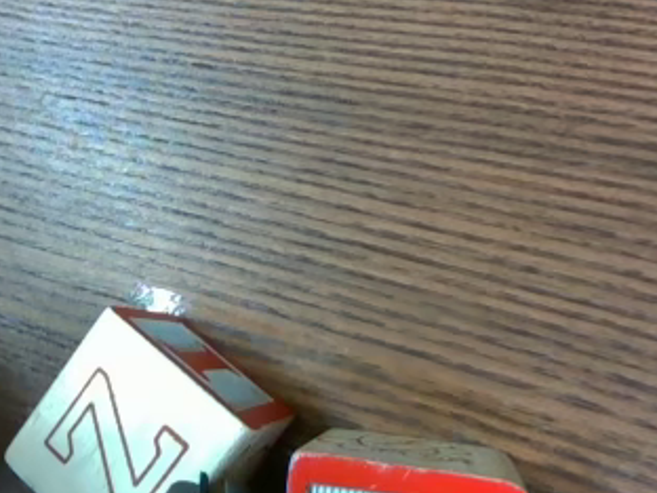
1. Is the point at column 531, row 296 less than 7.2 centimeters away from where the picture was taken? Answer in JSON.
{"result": false}
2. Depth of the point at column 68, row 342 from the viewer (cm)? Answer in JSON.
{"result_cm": 13.1}
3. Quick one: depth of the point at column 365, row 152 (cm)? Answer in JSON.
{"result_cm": 12.6}
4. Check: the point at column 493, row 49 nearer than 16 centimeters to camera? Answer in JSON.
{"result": true}
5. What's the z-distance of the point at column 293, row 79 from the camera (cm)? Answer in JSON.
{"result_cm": 13.0}
